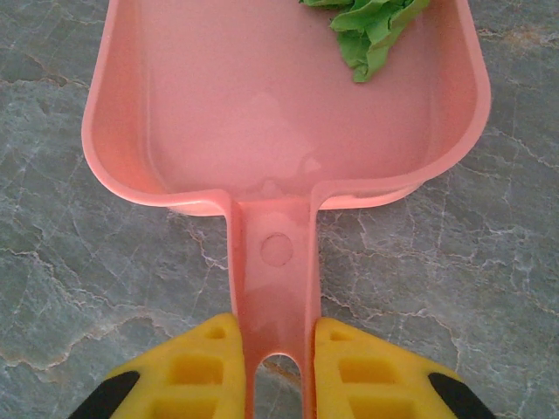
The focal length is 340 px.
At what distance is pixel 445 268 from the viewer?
12.8 centimetres

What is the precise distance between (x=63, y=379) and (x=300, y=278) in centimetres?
10.6

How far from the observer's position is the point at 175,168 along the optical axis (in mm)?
144

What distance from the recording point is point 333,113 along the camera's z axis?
141 mm

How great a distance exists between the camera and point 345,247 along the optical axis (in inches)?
5.21

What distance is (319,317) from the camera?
91 millimetres

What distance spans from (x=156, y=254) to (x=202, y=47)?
0.311 feet

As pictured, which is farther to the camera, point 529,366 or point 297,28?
point 297,28

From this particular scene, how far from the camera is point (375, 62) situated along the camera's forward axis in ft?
0.451

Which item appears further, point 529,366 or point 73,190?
point 73,190

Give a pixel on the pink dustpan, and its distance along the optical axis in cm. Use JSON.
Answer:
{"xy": [261, 113], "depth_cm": 14.5}

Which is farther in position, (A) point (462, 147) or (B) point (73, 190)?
(B) point (73, 190)

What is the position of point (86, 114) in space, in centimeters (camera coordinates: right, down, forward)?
(-7.1, -3.3, 12.2)

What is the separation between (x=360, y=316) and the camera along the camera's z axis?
0.416 ft

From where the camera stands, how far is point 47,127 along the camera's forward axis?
0.504 ft

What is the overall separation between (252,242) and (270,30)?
0.103 metres

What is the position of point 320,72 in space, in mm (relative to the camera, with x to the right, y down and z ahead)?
(16, -57, 146)

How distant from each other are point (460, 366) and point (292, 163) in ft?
0.318
